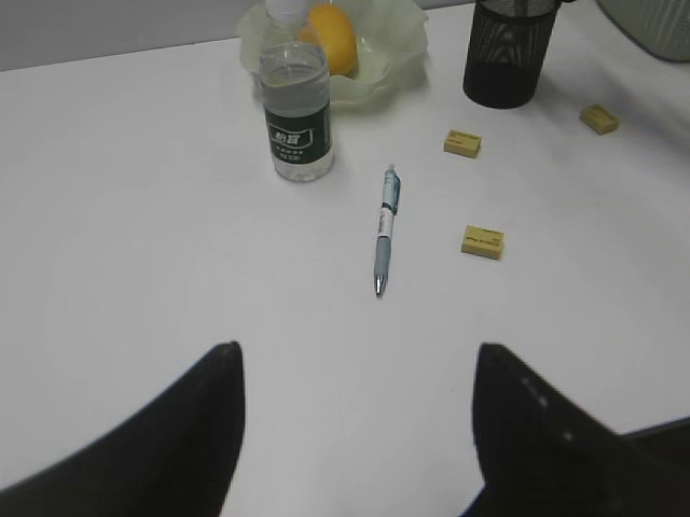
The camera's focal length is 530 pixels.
Depth-wise, of pixel 56,137 and pixel 671,312, the nearer is pixel 671,312.
Of pixel 124,255 and pixel 465,58, the one nearer the lens is pixel 124,255.
The distance from the camera to pixel 631,408 is 14.1 in.
